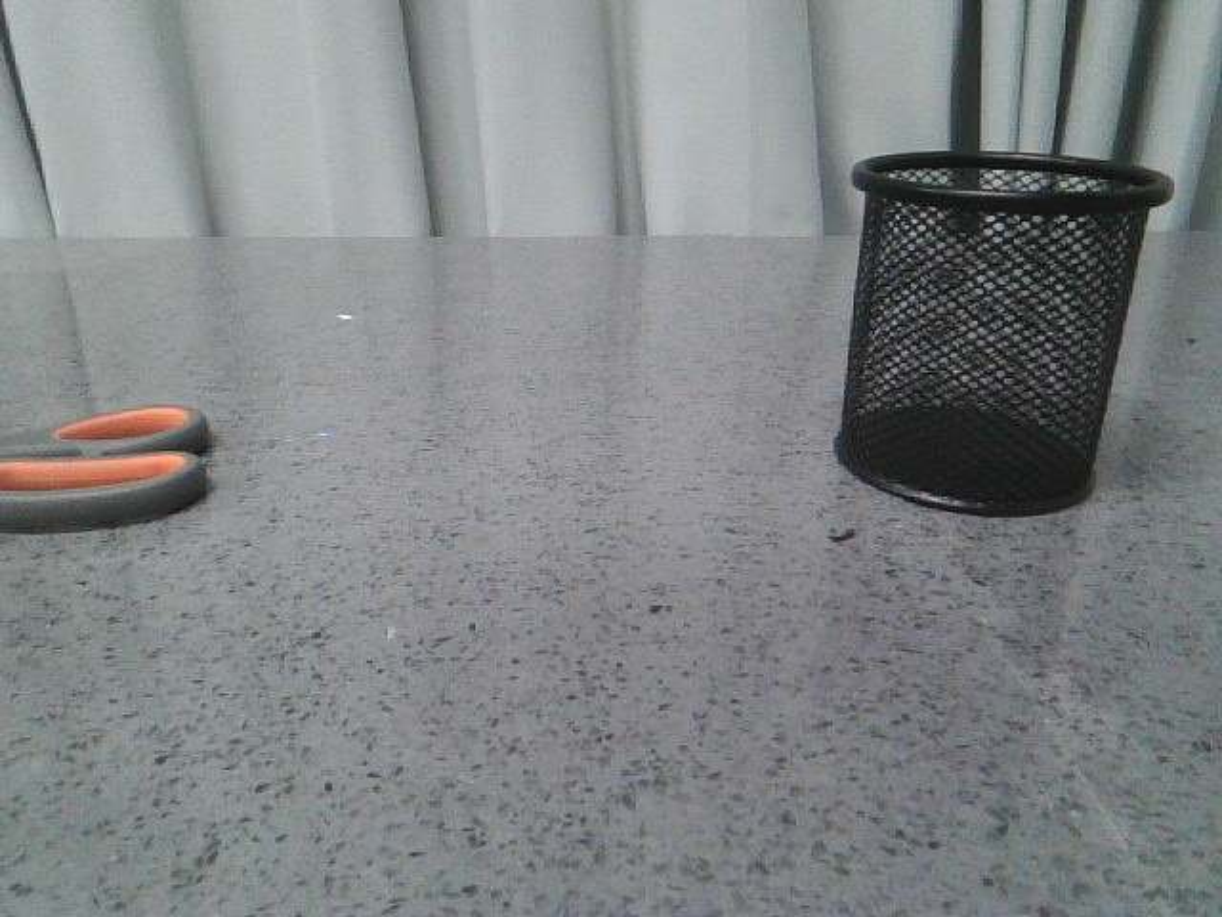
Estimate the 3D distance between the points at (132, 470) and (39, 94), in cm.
47.7
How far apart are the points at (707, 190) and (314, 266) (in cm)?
30.4
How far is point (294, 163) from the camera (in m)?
0.695
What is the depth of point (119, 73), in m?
0.628
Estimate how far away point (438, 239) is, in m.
0.713
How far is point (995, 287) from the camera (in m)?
0.262
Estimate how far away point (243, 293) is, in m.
0.724
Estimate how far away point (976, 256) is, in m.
0.262
